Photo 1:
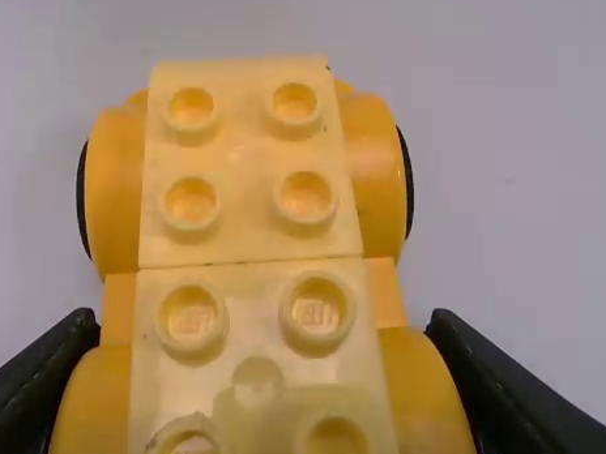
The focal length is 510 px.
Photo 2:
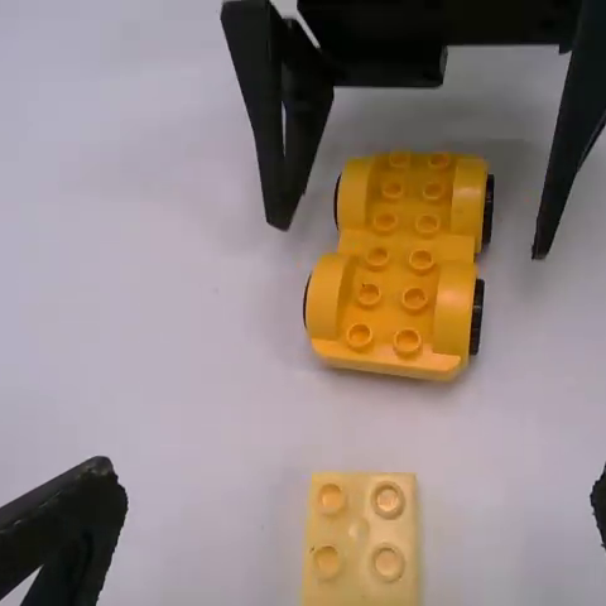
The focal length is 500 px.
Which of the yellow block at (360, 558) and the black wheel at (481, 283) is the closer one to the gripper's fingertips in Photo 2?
yellow block
